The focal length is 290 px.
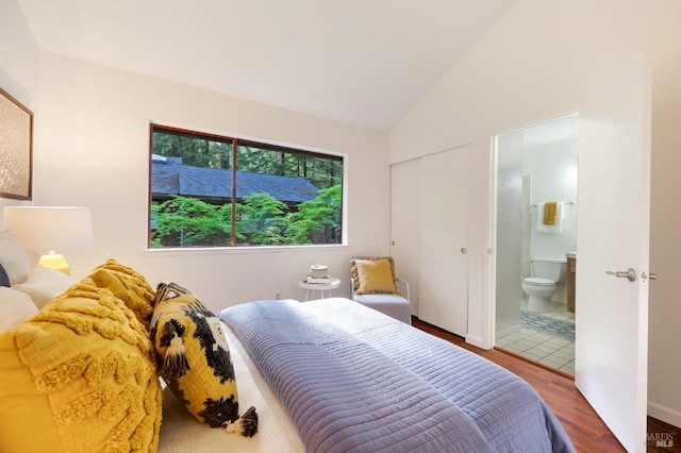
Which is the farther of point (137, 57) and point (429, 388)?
point (137, 57)

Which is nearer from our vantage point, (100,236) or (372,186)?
(100,236)

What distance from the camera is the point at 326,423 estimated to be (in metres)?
0.79

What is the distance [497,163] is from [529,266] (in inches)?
95.3

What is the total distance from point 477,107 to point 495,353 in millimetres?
2282

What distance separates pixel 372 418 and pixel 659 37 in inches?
104

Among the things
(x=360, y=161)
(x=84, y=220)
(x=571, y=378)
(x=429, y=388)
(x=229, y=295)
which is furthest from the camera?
(x=360, y=161)

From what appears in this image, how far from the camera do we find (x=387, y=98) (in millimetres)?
3232

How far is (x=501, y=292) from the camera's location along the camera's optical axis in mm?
2959

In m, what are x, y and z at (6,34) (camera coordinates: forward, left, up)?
(1.62, 1.87, 1.08)

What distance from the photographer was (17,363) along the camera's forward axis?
0.51 metres

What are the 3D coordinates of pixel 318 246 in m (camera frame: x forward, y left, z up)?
(3.38, 0.25, -0.23)

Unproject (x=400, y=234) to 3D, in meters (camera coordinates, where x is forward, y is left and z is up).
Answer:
(3.72, -0.77, -0.10)

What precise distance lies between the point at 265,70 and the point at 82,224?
6.16 feet

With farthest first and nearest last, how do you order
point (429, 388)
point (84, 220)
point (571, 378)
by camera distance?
point (571, 378) > point (84, 220) > point (429, 388)

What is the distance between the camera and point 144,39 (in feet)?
7.18

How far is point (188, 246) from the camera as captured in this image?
9.23 ft

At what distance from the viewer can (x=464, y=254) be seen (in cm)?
290

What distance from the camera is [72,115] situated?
222 cm

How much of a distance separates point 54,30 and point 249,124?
1.45 meters

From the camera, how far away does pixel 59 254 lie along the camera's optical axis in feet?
6.59

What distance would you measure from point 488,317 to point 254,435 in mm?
2450

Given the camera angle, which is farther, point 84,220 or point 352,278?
point 352,278
